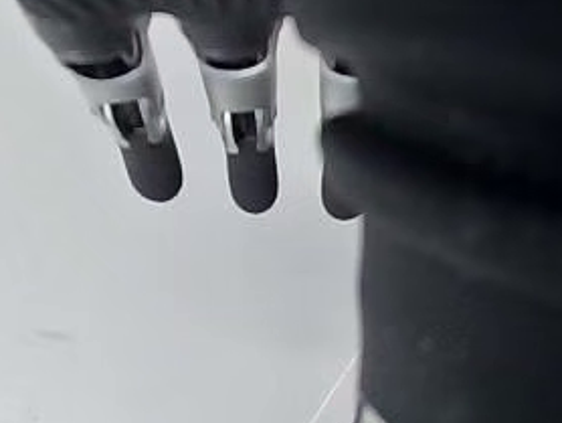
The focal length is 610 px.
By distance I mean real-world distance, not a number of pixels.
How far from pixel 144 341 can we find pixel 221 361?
0.083 meters

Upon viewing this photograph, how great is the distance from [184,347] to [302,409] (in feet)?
0.669

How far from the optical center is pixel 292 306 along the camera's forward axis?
1.597ft

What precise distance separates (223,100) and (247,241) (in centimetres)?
24.5

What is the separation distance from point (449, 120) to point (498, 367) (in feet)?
0.076

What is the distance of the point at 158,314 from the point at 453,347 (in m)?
0.350

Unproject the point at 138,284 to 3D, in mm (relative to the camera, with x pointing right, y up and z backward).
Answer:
(-84, -44, -368)

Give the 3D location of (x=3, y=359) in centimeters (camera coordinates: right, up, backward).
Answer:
(-14.4, -7.8, -32.6)

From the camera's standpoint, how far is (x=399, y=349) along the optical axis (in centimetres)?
6.0

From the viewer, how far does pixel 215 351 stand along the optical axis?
0.444 meters

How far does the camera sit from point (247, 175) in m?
0.210

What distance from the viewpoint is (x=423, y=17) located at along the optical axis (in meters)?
0.053

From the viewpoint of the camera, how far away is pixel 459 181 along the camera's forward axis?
0.173 feet

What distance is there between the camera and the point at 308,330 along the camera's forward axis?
1.705ft

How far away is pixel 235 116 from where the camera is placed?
0.593ft

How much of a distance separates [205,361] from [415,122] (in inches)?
16.11

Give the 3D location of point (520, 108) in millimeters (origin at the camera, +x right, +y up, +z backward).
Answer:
(20, 9, -51)

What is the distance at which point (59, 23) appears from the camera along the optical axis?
11.2 centimetres
